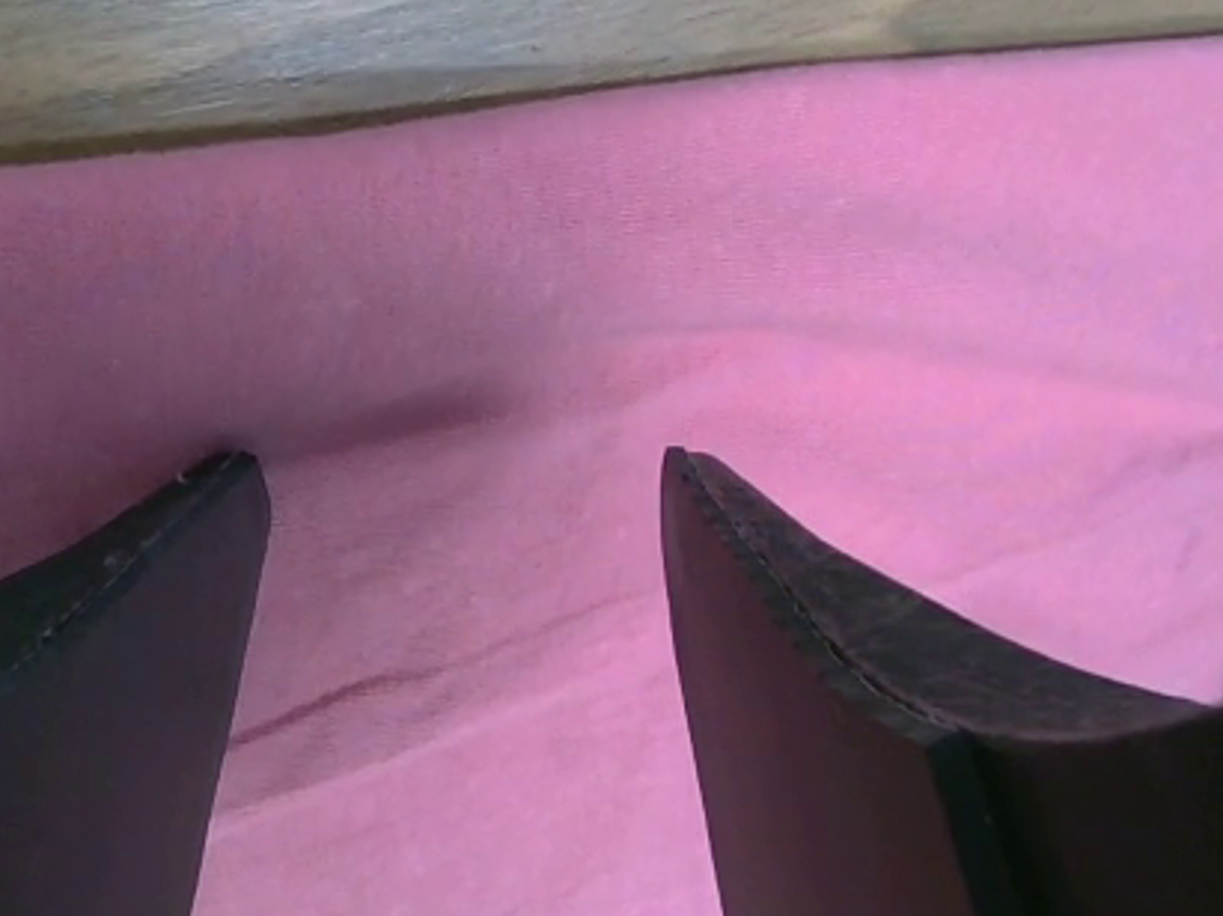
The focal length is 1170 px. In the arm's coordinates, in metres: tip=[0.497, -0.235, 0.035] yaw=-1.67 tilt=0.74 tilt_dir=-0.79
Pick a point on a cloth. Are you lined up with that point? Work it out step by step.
Cloth: pixel (1072, 328)
Going straight down, the gripper lands at: (396, 421)
Gap right in the image ≈ 0.151 m
Gap up in the image ≈ -0.012 m (as if seen from straight overhead; perspective puts the point's pixel above the landing spot)
Image right, in the arm's axes = (cos(yaw), sin(yaw)) = (cos(-1.67), sin(-1.67)) = (-0.099, -0.995)
Image up, in the arm's axes = (-sin(yaw), cos(yaw)) = (0.995, -0.099)
Move = gap right × image right + gap up × image up = 0.151 × (-0.099, -0.995) + (-0.012) × (0.995, -0.099) = (-0.027, -0.149) m
Target = tip + move = (0.497, -0.235) + (-0.027, -0.149) = (0.470, -0.384) m
Length of the move = √((-0.027)² + (-0.149)²) = 0.151 m
Lined up (within 0.02 m)? 0.151 ≥ 0.02, so no
